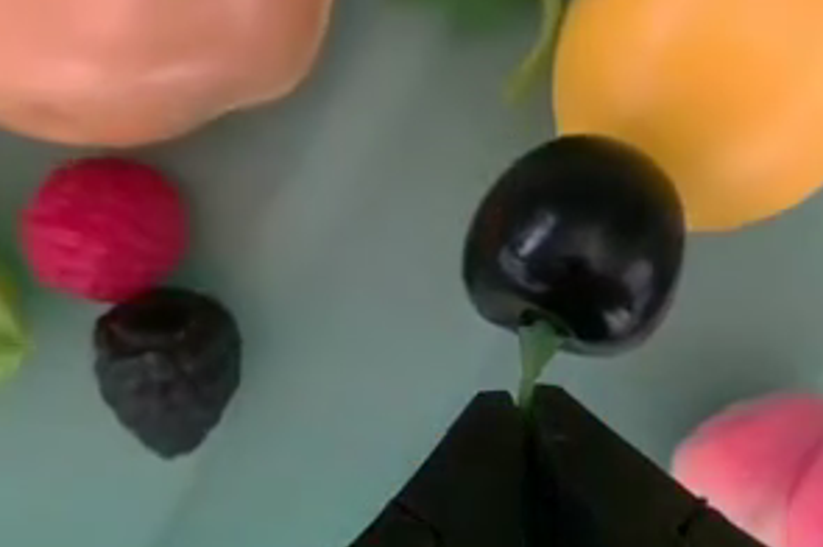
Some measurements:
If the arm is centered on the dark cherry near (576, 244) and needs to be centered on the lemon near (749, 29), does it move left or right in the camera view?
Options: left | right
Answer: right
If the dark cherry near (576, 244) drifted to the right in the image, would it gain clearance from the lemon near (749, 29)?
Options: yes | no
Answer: no
